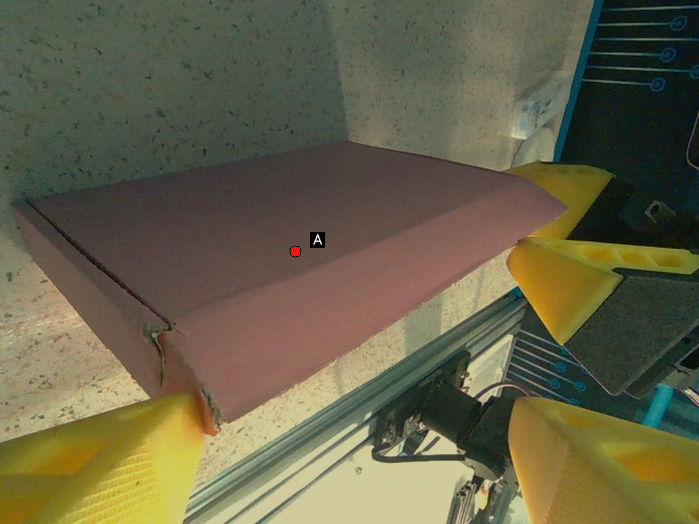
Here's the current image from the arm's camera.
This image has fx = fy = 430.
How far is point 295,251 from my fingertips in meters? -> ~0.059 meters
